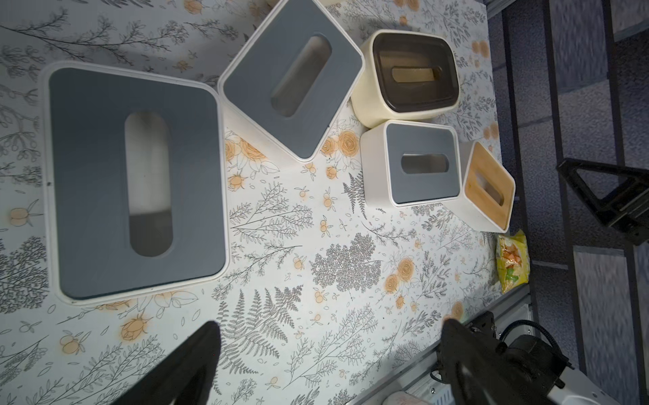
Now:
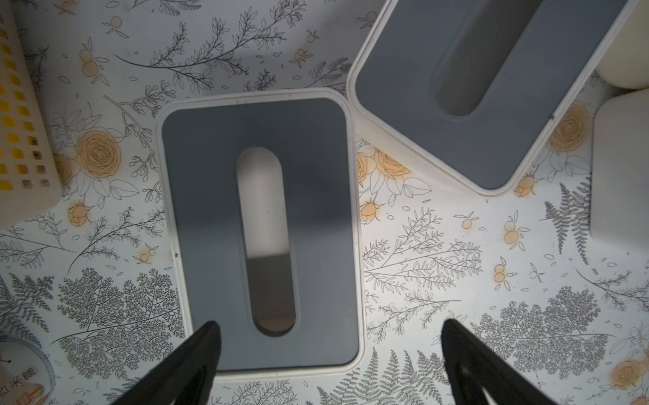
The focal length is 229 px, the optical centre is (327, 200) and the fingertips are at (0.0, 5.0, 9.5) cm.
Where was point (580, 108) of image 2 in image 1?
[353, 134]
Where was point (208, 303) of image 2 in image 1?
[82, 229]
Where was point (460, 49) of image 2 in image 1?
[285, 83]
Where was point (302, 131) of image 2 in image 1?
[185, 106]
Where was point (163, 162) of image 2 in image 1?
[47, 103]
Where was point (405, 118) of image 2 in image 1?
[254, 112]
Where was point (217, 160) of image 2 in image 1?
[107, 112]
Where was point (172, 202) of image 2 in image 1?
[51, 136]
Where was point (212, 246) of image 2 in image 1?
[94, 178]
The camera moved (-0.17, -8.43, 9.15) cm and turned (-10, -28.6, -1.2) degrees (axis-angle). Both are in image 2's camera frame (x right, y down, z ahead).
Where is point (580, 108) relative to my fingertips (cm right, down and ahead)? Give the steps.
Match in image 1: (353, 134)
Lens distortion: small
With the camera's turn undone = (353, 134) rotated by (10, 28.6, 1.2) degrees = (499, 68)
Shift in x = 499 - 580 = -81 px
Pixels from centre = 499 - 327 = 172 px
Depth = (focal length * move right - pixels from centre * move ahead) / shift = (229 * (-0.17) - 172 * 9.15) / (-81) = (-38.93 - 1573.8) / (-81) = -1612.73 / (-81) = 19.9 cm
Right of the camera ~ 22.1 cm
Down from the camera ~ -7.6 cm
From the fingertips = (right, down, depth) - fingertips = (22.1, -7.6, 19.9) - (0.0, 5.0, 9.5) = (22.1, -12.6, 10.4) cm
Would closing now pinch that exact spot? no
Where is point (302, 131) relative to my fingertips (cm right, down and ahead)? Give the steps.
Match in image 1: (185, 106)
Lens distortion: small
With the camera's turn undone = (185, 106) rotated by (10, 28.6, 1.2) degrees = (311, 73)
Shift in y = 73 - 131 = -58 px
Pixels from centre = 73 - 200 = -127 px
Depth = (focal length * move down - pixels from centre * move ahead) / shift = (229 * (-8.43) - (-127) * 9.15) / (-58) = (-1930.47 - (-1162.05)) / (-58) = -768.42 / (-58) = 13.2 cm
Right of the camera ~ -1.5 cm
Down from the camera ~ -3.8 cm
From the fingertips = (right, down, depth) - fingertips = (-1.5, -3.8, 13.2) - (0.0, 5.0, 9.5) = (-1.5, -8.8, 3.7) cm
Would closing now pinch that exact spot? no
